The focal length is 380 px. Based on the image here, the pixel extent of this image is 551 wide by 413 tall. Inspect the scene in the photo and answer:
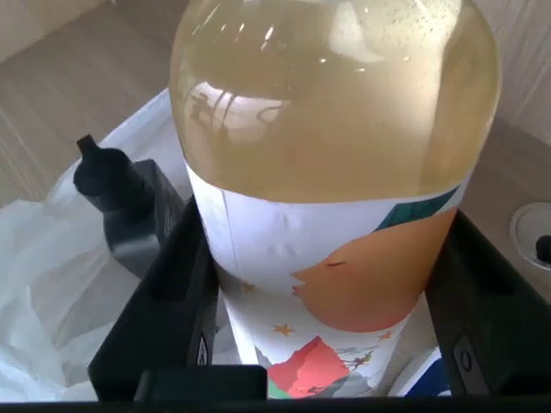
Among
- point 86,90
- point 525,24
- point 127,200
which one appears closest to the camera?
point 127,200

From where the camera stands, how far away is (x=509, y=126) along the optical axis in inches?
12.66

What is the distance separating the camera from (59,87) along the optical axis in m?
0.448

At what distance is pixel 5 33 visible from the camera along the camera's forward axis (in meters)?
0.448

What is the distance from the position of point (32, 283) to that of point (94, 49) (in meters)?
0.343

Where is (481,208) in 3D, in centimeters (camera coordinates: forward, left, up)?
(30.2, -16.8, -0.1)

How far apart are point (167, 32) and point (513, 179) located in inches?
17.08

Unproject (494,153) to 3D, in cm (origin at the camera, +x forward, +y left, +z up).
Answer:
(32.9, -19.4, 4.7)

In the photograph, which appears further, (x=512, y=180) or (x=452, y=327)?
(x=512, y=180)

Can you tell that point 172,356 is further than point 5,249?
No

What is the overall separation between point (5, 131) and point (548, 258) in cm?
53.4

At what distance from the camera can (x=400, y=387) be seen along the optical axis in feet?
0.788

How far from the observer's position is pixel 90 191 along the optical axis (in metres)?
0.186

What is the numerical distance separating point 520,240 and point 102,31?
541 mm

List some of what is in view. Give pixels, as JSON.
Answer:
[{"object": "bottle", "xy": [335, 138]}]

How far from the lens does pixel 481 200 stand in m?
0.305

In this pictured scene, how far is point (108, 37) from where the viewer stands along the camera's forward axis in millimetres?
496

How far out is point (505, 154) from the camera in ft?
1.067
